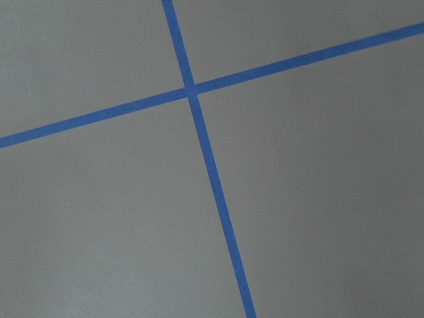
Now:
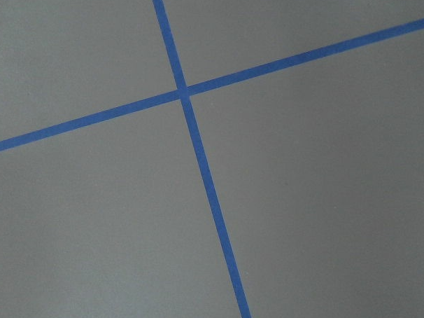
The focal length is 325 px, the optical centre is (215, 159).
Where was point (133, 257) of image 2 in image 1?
[137, 261]
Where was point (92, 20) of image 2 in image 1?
[95, 12]
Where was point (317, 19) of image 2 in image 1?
[333, 15]
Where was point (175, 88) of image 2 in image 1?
[183, 86]
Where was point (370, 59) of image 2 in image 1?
[387, 59]
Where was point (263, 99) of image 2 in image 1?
[274, 99]
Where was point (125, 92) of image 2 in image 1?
[130, 89]
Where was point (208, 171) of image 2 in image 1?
[215, 173]
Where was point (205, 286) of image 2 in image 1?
[211, 291]
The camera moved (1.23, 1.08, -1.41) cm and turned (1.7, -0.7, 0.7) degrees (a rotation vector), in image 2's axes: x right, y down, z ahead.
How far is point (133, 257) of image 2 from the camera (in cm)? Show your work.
Match in image 1: (137, 261)
Lens distortion: small
With the camera's turn undone = (137, 261) rotated by (-1.7, 0.7, -0.7) degrees = (142, 272)
Shift in y = 272 - 257 = 15 px
Pixels from centre = 272 - 159 = 113 px
Depth = (focal length * move down - pixels from centre * move ahead) / shift = (325 * 1.08 - 113 * (-1.41)) / 15 = (351 - (-159.33)) / 15 = 510.33 / 15 = 34.0 cm
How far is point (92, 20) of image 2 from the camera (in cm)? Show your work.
Match in image 1: (95, 12)
Lens distortion: small
With the camera's turn undone = (95, 12) rotated by (-1.7, 0.7, -0.7) degrees = (99, 26)
Shift in x = 99 - 92 = 7 px, too small to triangulate
Estimated depth ≈ 33.5 cm
